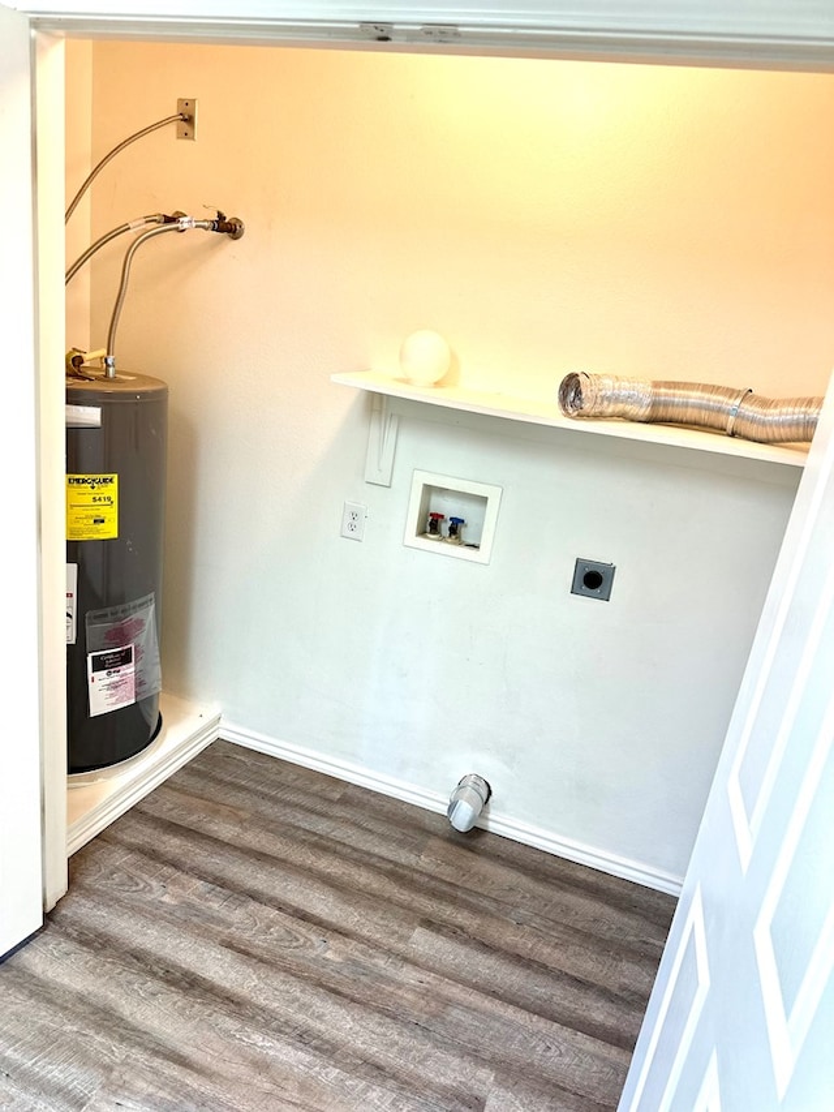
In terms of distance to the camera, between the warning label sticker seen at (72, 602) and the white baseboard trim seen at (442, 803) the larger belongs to the white baseboard trim.
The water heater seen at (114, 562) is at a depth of 288 cm.
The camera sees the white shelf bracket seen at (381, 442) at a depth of 303 cm.
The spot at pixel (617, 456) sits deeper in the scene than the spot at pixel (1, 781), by 44 cm.
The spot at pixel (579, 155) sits 267 cm from the camera.
